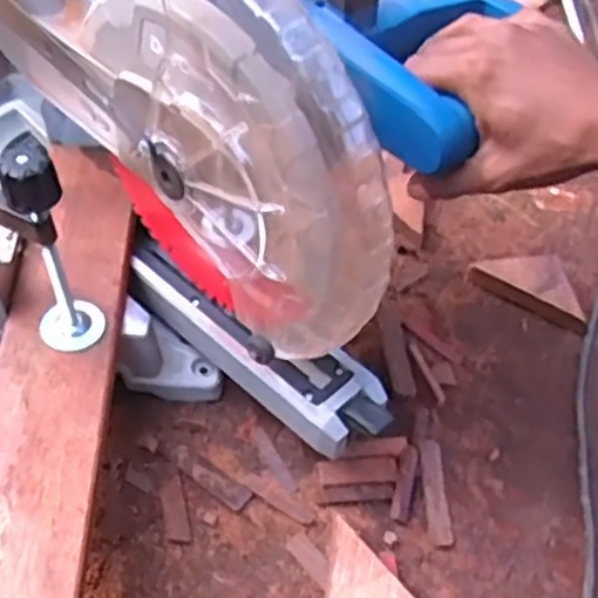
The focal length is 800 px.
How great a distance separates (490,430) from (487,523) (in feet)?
0.286

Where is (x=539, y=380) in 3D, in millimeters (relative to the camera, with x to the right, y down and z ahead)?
(216, 76, 731)

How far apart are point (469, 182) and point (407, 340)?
0.265 meters

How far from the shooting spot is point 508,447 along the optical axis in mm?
687

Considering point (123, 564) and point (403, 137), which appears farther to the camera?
point (123, 564)

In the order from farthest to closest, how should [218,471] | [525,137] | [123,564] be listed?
[218,471], [123,564], [525,137]

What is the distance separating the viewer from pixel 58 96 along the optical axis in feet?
2.109

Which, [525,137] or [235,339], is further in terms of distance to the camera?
[235,339]

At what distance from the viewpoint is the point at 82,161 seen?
2.404 ft

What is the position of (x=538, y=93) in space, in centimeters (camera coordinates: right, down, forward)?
(12.9, -10.9, 45.8)

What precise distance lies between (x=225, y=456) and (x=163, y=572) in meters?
0.112

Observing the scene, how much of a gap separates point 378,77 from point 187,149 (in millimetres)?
130

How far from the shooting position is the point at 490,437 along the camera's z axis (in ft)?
2.269

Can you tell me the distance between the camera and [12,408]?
55.9 centimetres

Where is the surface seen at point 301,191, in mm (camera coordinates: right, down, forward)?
(1, -62, 487)

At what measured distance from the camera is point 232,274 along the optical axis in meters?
0.561

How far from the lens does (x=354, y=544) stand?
0.596m

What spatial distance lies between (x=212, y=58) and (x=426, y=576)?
408 mm

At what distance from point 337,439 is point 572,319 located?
0.281m

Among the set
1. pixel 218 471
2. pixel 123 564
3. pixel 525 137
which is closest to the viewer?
pixel 525 137

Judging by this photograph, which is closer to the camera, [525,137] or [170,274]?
[525,137]

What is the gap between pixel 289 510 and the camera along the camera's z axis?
63.8 centimetres

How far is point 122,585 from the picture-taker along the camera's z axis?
58.0 centimetres
